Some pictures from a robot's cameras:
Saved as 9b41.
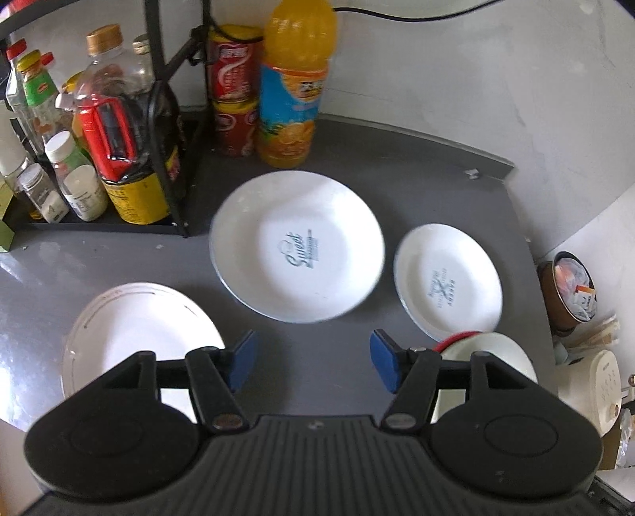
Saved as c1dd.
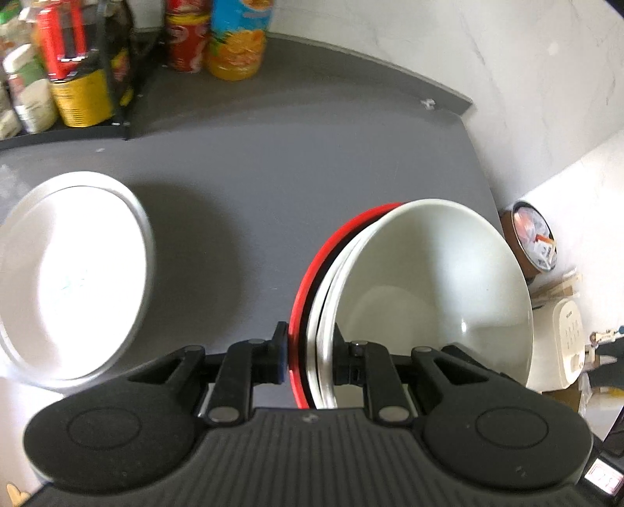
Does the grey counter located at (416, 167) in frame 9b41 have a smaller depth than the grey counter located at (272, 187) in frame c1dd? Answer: Nope
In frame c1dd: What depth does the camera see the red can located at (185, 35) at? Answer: 27.3 cm
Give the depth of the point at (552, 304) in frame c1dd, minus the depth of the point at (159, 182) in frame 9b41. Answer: 22.5 cm
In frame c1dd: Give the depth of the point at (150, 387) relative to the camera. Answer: 6.5 cm
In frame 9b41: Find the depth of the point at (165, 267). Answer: 32.6 cm
